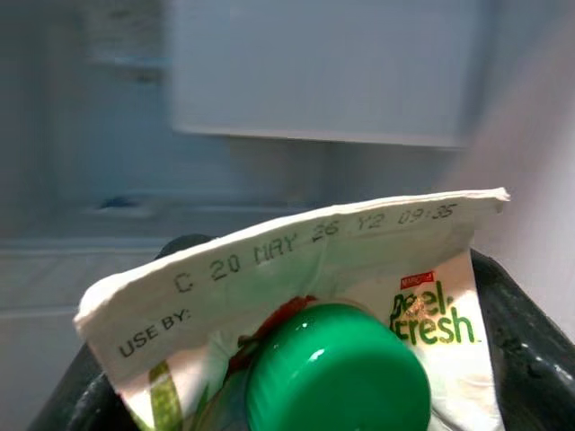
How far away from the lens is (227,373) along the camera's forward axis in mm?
61

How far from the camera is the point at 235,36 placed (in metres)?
0.165

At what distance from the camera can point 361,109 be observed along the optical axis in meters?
0.185

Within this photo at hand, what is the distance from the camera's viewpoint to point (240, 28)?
0.164 meters

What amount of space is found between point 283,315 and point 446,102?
0.559ft

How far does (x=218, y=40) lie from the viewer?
6.47 inches

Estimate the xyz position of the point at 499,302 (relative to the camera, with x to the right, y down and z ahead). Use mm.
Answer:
(38, 17, 66)

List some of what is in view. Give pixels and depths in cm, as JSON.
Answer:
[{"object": "green cap", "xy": [336, 367], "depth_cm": 5.7}]

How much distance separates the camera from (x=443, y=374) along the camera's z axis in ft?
0.224

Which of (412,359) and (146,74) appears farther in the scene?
(146,74)

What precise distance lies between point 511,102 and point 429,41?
60 mm

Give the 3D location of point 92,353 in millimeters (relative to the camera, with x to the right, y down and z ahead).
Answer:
(-31, 22, 57)

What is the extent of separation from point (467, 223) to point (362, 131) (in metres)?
0.131

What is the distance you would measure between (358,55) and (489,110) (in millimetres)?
80

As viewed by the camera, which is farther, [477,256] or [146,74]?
[146,74]

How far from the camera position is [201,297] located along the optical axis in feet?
0.184

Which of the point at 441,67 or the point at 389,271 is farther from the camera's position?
the point at 441,67

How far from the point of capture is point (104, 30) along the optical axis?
13.49 inches
